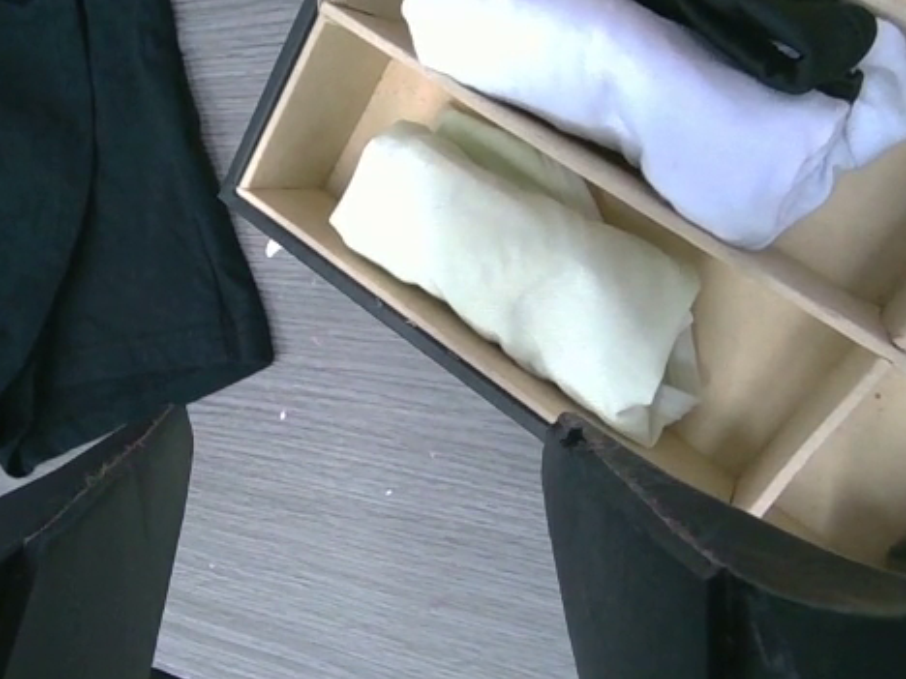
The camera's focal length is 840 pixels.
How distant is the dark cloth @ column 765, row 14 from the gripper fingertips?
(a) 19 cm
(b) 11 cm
(b) 11 cm

